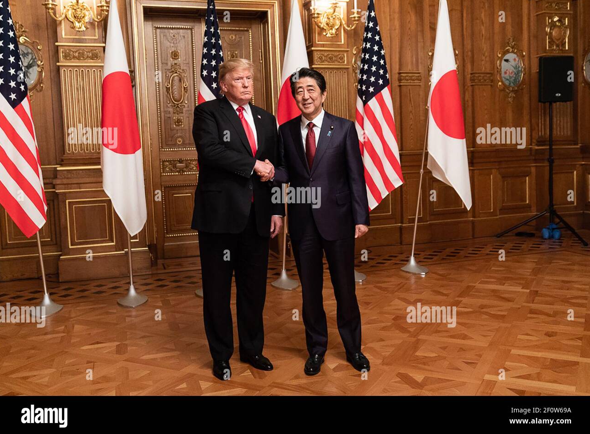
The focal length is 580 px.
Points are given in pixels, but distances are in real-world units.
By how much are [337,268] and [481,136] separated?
16.6 feet

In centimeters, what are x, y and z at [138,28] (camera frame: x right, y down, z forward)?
(-172, -206, 640)

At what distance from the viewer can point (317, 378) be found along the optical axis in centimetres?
325

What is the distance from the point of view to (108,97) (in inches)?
195

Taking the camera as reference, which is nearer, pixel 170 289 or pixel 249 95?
pixel 249 95

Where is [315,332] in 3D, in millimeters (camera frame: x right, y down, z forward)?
(118, 674, 3409)

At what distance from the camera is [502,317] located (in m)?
4.29

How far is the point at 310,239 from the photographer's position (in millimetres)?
3324

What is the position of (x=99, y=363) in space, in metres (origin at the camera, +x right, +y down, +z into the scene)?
(-1.20, 0.90, 3.59)

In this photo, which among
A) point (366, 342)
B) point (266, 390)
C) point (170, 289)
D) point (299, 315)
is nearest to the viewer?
point (266, 390)

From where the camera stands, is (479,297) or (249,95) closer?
(249,95)

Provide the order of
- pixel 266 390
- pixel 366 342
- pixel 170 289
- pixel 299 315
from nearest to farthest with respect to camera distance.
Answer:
pixel 266 390, pixel 366 342, pixel 299 315, pixel 170 289

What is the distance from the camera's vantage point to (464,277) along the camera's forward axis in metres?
5.61

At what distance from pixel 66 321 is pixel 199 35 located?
12.4 ft

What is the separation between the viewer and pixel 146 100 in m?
6.57

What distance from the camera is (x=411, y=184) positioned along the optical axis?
7392 mm

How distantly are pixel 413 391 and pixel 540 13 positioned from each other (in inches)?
258

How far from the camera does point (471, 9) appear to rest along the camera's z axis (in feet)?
24.6

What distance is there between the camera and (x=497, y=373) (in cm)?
324

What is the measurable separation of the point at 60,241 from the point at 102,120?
1.80 m

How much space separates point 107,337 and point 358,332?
1840mm

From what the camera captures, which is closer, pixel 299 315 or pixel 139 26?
pixel 299 315

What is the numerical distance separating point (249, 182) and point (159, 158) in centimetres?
384
